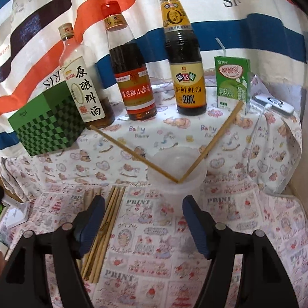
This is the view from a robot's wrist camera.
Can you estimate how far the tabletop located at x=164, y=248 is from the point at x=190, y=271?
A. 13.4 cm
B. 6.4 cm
B. 6.4 cm
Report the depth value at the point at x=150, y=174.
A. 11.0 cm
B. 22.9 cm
B. 22.9 cm
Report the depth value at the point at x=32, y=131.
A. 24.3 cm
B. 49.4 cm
A. 24.3 cm
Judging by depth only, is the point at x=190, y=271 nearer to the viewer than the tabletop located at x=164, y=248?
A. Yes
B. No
A. Yes
